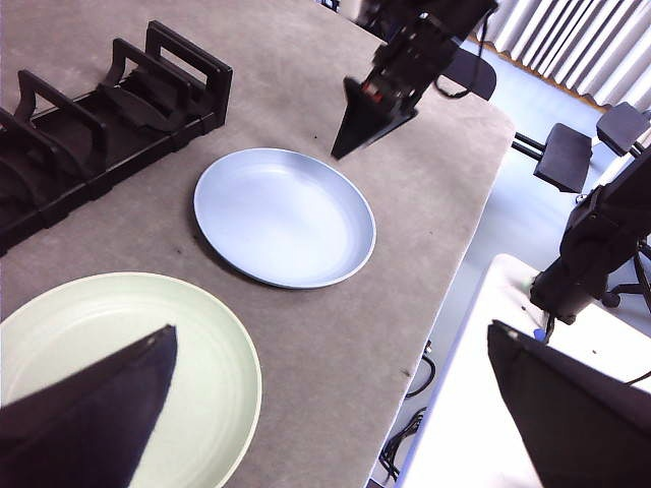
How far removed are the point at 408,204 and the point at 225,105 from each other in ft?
0.87

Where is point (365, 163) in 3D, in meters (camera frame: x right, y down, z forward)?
(0.045, -0.113, 0.640)

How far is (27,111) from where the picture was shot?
45.8 cm

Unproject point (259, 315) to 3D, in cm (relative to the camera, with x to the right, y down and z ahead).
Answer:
(-6.9, 6.7, 43.5)

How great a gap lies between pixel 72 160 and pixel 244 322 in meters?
0.23

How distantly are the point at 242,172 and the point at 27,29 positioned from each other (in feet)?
1.16

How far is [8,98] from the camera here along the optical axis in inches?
20.18

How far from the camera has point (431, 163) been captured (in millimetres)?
689

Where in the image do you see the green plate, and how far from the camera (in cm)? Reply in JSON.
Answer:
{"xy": [209, 376], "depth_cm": 37.9}

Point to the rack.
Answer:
(97,116)

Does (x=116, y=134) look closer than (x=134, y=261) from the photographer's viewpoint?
No

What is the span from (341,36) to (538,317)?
61.5cm

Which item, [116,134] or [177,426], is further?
[116,134]

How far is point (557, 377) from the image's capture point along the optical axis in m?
0.09

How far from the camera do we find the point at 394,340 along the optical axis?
0.47 meters

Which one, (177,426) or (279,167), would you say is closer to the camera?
(177,426)

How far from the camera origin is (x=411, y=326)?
1.581 feet

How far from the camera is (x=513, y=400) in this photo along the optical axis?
10.3 centimetres

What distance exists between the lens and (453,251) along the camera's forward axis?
0.58 metres
